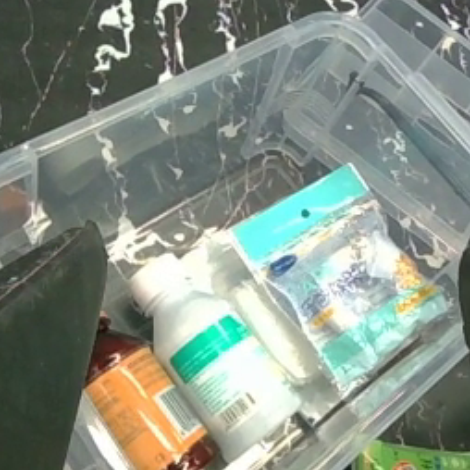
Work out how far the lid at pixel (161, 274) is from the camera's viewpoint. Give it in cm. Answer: 35.2 centimetres
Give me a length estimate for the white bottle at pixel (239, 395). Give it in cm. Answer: 9.9 centimetres
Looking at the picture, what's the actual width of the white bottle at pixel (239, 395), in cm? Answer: 3.9 centimetres
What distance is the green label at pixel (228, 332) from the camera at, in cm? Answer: 33.7 centimetres
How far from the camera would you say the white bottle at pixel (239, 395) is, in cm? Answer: 32.5 centimetres
